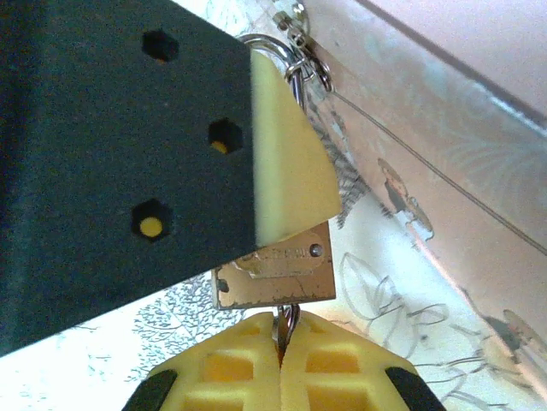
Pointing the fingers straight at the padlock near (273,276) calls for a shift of two millimetres left and twenty-four millimetres up.
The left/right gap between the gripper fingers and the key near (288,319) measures two millimetres right.
